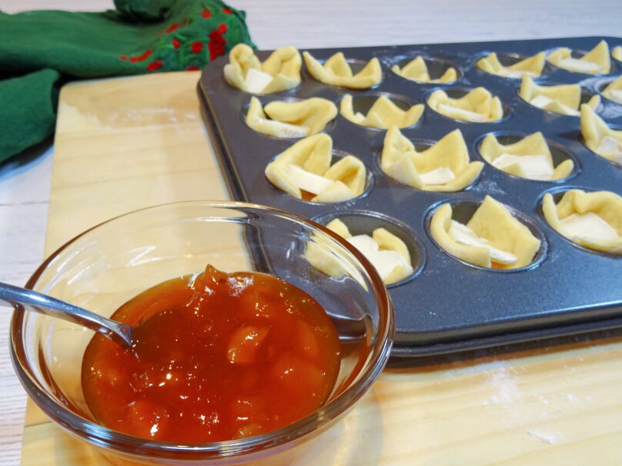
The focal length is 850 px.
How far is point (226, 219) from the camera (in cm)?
29.4
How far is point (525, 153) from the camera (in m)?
0.394
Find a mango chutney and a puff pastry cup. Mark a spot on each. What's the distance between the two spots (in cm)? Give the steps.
Mango chutney: at (213, 359), depth ≈ 24.7 cm
Puff pastry cup: at (485, 236), depth ≈ 33.9 cm
Offset across the image ≈ 11.0 cm
Depth offset = 33.9 − 24.7 = 9.2 cm
Straight-line distance = √(offset across the image² + depth offset²) = √(11.0² + 9.2²) = 14.3 cm
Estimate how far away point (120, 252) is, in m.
0.288
